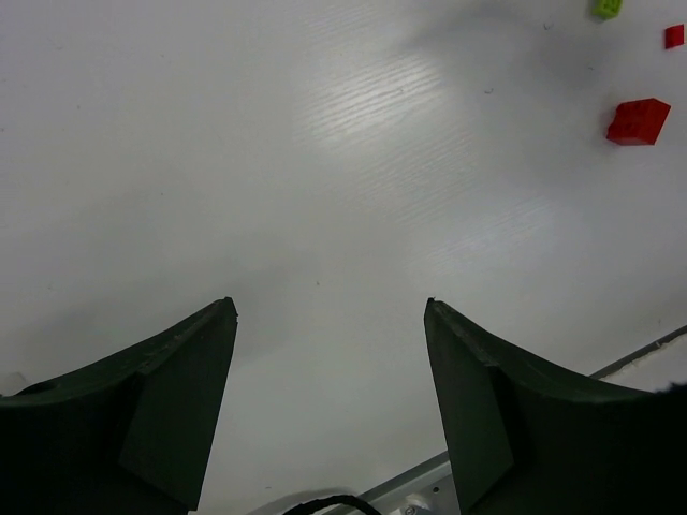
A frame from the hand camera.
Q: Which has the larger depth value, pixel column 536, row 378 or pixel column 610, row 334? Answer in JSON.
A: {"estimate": "pixel column 610, row 334"}
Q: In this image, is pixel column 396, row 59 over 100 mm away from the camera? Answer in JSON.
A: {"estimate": true}
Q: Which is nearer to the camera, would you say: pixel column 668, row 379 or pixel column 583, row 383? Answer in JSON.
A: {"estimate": "pixel column 583, row 383"}
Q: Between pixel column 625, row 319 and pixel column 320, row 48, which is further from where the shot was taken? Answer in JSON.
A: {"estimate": "pixel column 625, row 319"}
